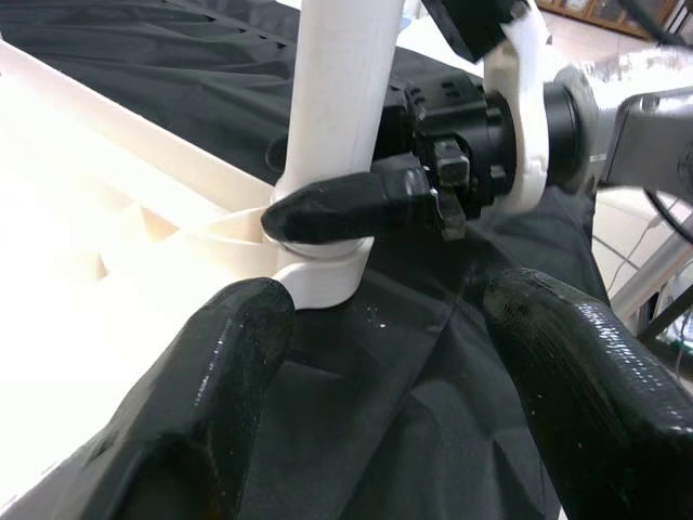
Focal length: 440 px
Q: how far away is pixel column 288, row 463 from the camera in this shot
A: 4.0 inches
B: 9.8 inches
C: 2.6 inches
D: 6.3 inches
A: D: 6.3 inches
Q: How far is pixel column 468, row 158 from where the picture was taken?
A: 3.7 inches
B: 1.1 inches
C: 2.0 inches
D: 7.0 inches
A: D: 7.0 inches
Q: Give me the range from the camera to pixel column 14, row 212.
A: 8.4 inches
B: 5.3 inches
A: A: 8.4 inches
